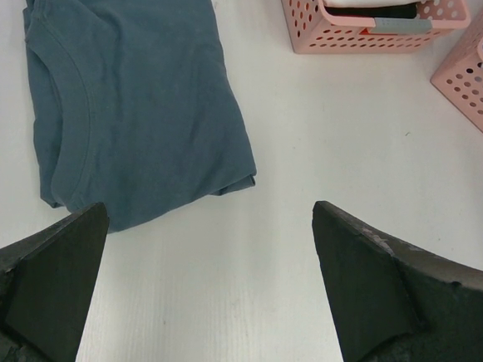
Is the blue-grey cloth at pixel [142, 142] to the left of the robot's fingers?
[1] No [2] Yes
Answer: 2
In comparison with the blue-grey cloth at pixel [142, 142], is the pink basket at pixel [323, 33] positioned left or right in the photo?
[1] left [2] right
Answer: 2
Tell me whether the pink basket at pixel [323, 33] needs to go down or up in the image to reach the blue-grey cloth at pixel [142, 142].
[1] up [2] down
Answer: 2
